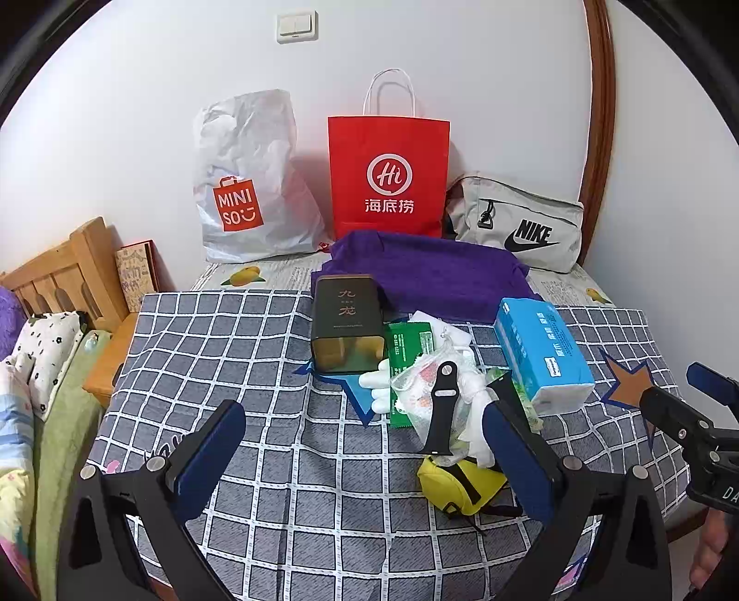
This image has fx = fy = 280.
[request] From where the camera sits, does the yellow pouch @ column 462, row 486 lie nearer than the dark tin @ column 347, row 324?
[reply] Yes.
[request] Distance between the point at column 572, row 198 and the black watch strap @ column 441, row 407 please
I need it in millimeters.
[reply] About 796 mm apart.
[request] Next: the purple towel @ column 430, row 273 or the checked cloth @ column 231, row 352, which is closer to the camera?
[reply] Going with the checked cloth.
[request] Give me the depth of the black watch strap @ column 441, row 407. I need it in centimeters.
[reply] It's 25 cm away.
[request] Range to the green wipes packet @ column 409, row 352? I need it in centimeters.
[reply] It's 31 cm away.
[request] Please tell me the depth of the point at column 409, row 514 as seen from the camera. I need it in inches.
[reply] 8 in from the camera.
